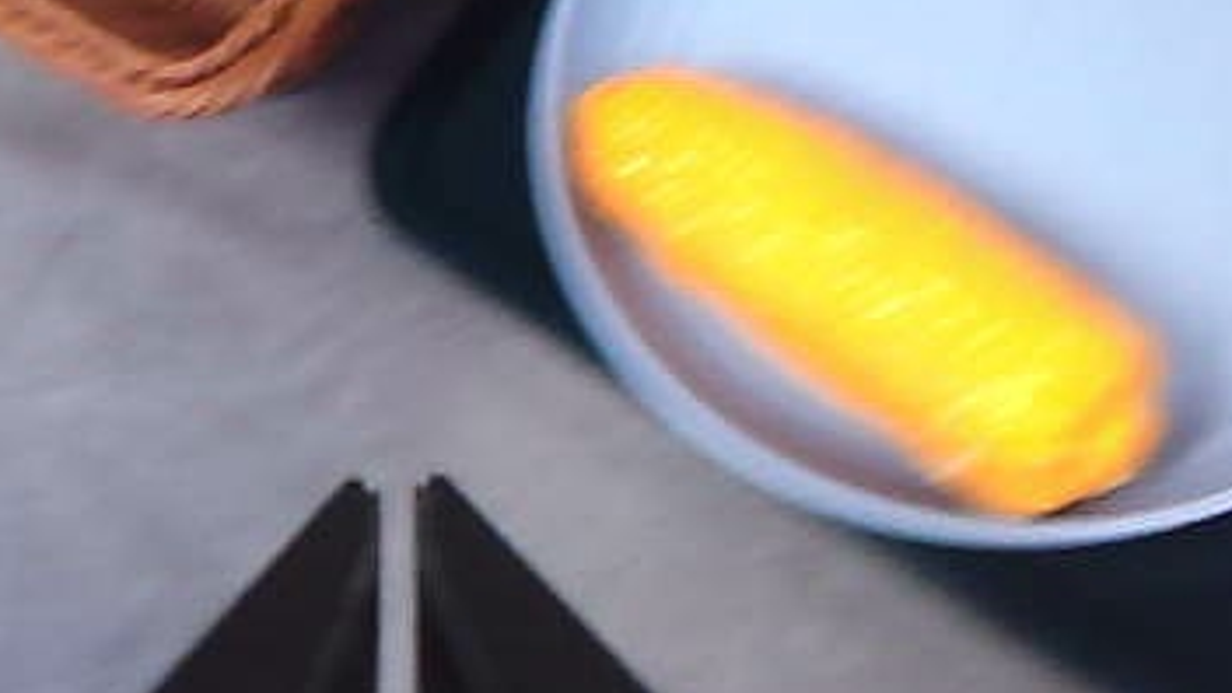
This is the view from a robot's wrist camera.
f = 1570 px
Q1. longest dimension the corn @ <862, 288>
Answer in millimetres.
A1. 128 millimetres.

